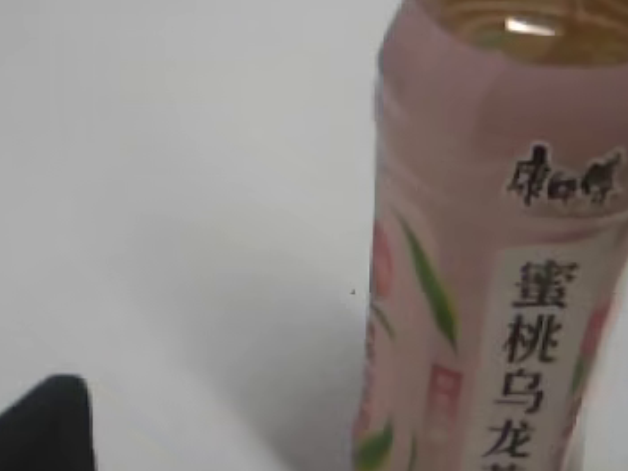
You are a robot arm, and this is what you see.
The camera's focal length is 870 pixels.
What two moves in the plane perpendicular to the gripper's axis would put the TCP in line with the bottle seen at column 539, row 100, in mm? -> 28mm right; 35mm up
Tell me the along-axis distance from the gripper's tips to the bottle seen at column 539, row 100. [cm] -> Approximately 4.3cm
